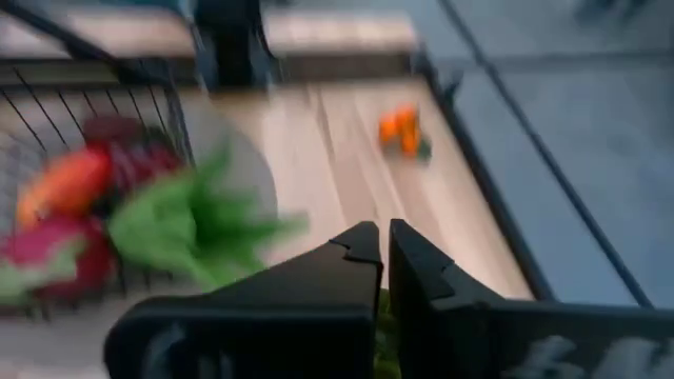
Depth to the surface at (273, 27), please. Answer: 67.0 cm
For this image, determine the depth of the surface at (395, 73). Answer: 65.8 cm
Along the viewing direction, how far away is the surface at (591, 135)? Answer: 189.8 cm
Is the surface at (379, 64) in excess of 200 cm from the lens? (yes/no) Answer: no
